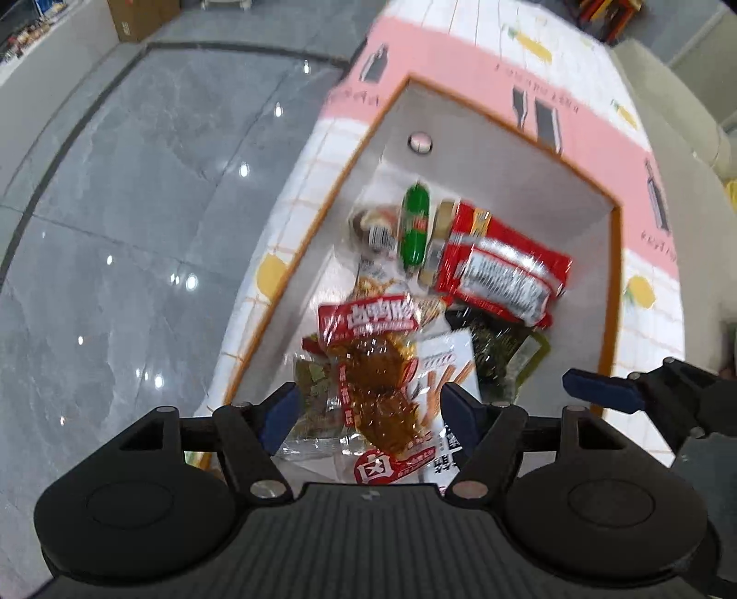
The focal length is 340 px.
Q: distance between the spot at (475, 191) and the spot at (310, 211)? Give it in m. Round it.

0.15 m

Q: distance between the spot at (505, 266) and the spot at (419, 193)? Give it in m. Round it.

0.10 m

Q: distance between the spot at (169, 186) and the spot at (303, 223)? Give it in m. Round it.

0.58 m

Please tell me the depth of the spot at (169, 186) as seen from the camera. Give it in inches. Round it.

25 in

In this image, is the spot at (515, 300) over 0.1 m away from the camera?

Yes

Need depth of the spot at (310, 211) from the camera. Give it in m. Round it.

0.28 m

